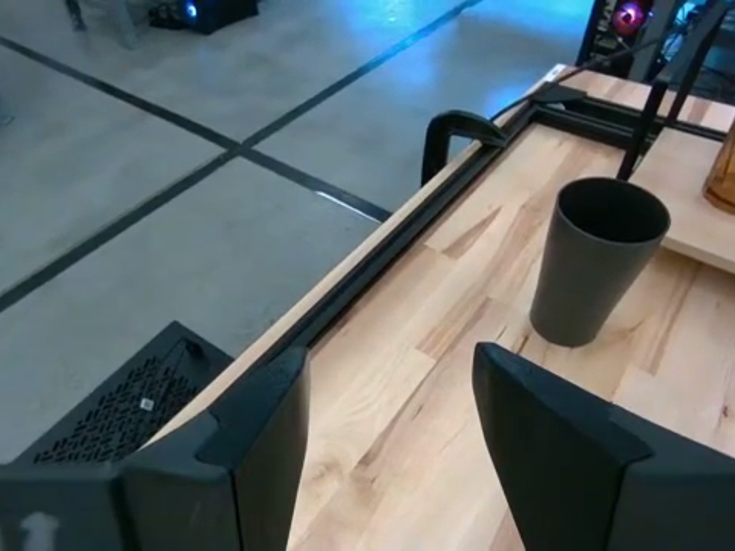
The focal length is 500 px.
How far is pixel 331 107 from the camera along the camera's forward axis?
2455mm

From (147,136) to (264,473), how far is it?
100.86 inches

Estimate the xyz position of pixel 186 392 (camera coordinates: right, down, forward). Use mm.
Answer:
(-266, 172, 711)

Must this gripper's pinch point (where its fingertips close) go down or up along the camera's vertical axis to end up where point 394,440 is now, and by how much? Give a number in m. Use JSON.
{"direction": "down", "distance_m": 0.106}

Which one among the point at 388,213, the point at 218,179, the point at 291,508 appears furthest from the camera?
the point at 218,179

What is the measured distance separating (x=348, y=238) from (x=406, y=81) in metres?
1.246

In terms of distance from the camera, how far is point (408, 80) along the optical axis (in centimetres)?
264.6

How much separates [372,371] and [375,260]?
4.84 inches

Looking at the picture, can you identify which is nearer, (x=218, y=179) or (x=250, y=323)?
(x=250, y=323)

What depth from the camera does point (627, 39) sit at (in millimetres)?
2312

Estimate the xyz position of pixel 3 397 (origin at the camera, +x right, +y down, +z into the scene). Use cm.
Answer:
(-105.1, 35.1, 136.5)

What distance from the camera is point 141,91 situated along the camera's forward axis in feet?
8.641

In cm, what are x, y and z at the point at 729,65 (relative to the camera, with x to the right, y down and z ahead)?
(166.4, -97.0, 235.7)

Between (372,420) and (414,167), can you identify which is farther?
(414,167)

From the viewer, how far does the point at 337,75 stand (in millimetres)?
2692

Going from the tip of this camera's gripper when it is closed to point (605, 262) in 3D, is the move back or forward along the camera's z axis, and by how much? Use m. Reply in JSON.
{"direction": "forward", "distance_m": 0.246}

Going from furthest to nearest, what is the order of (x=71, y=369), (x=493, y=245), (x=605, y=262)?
1. (x=71, y=369)
2. (x=493, y=245)
3. (x=605, y=262)

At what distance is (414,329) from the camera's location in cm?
45.5

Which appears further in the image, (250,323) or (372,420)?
(250,323)

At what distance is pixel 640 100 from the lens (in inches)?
29.04

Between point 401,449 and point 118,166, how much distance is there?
2.187 m

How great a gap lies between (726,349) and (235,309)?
4.430 feet

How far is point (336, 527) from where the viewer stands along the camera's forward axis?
337 millimetres

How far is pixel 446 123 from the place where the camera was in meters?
0.637

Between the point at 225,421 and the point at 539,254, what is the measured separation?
19.49 inches

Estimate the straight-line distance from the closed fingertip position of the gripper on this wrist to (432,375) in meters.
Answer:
0.322

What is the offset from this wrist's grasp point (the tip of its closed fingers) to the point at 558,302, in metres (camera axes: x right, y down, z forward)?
(0.150, 0.002, 0.301)
